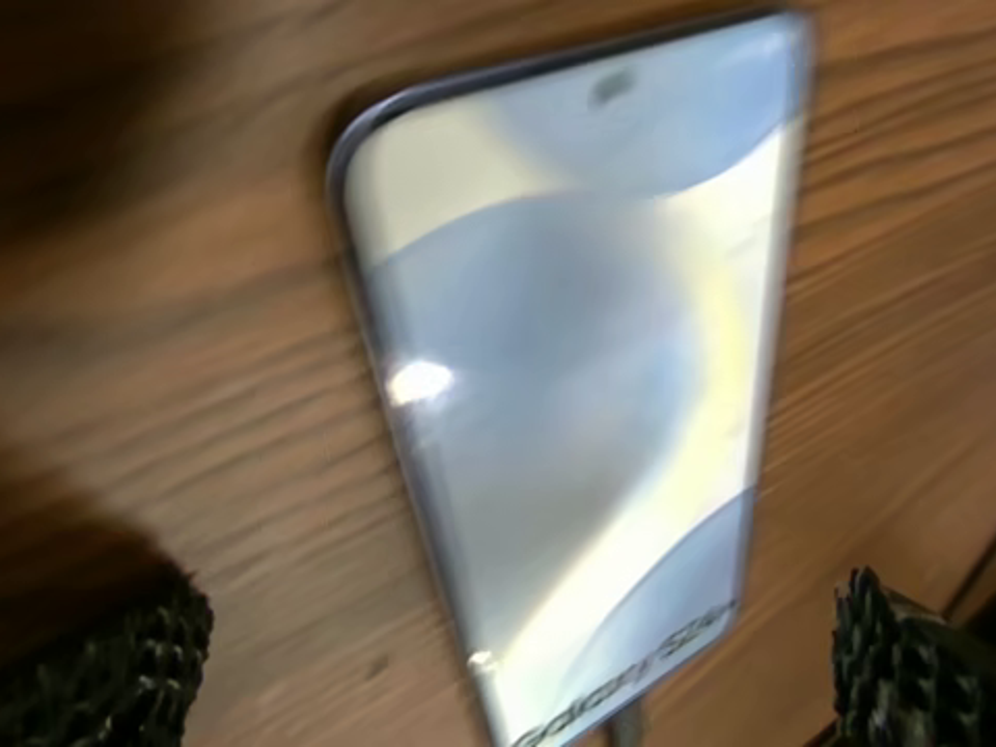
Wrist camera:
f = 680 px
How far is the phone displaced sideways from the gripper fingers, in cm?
right 0.7 centimetres

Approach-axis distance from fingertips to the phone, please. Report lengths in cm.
approx. 3.1 centimetres

